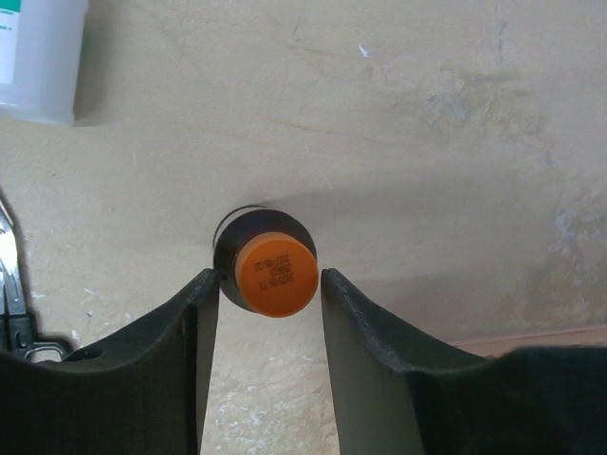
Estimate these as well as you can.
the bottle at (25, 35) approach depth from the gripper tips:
9.2 centimeters
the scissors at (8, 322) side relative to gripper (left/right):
left
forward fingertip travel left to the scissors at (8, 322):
1.8 centimeters
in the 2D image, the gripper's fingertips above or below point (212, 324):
above
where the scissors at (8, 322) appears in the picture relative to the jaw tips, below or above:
below
